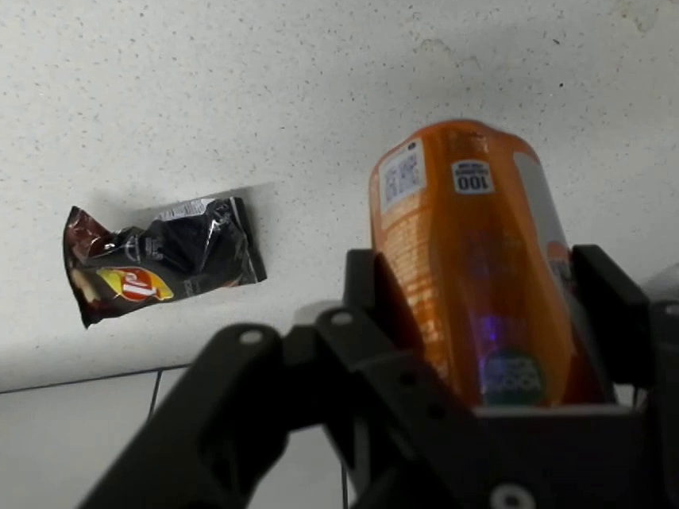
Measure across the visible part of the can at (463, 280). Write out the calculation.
Actual size ≈ 4.7 cm
Edges: (392, 302), (568, 248)
Apparent size = sqrt((568 - 392)^2 + (302 - 248)^2) = 184 px
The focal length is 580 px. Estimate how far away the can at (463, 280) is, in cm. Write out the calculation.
Depth = focal length * actual size / apparent size = 580 * 4.7 / 184 = 14.8 cm
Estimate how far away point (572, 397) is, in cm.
11.7
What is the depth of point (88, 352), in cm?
61.8
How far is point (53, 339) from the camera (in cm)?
60.1
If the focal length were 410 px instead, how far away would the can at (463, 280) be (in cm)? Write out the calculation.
Depth = focal length * actual size / apparent size = 410 * 4.7 / 184 = 10.5 cm
